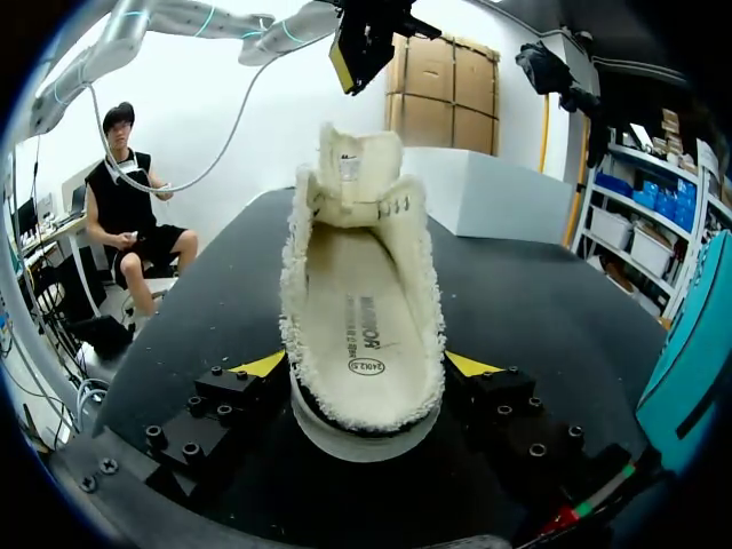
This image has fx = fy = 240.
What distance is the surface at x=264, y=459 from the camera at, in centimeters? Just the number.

7.9

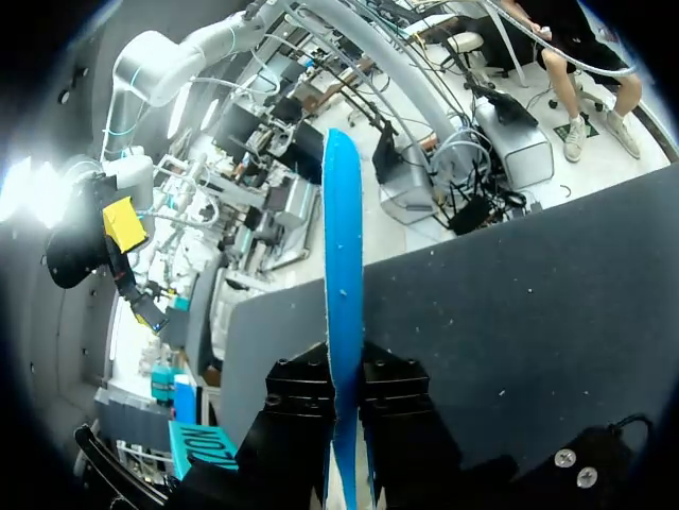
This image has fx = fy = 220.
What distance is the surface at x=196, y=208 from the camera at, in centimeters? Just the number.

318.5

